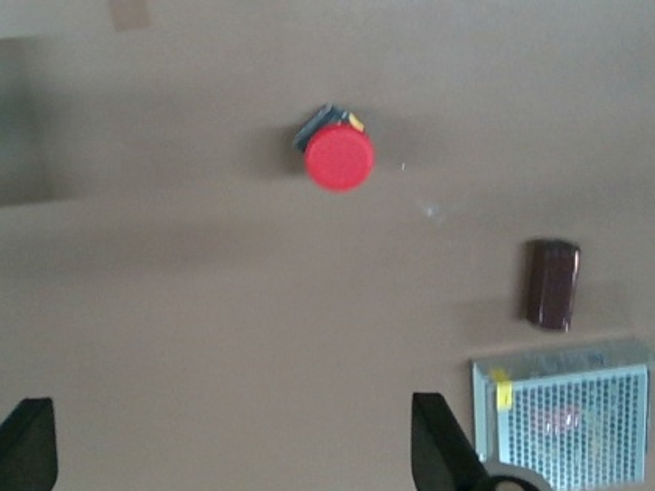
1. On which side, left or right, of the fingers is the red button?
right
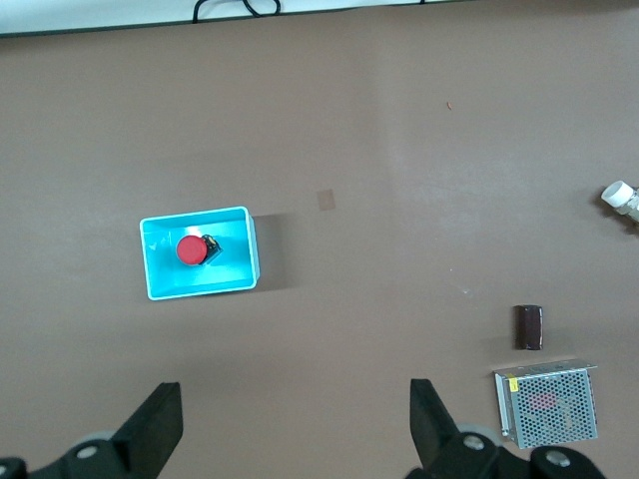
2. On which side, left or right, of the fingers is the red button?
left
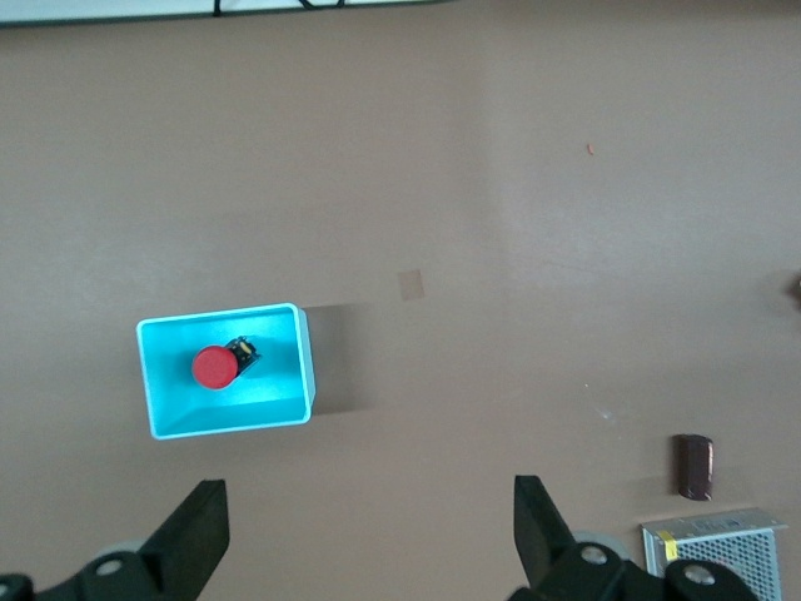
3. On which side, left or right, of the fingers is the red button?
left
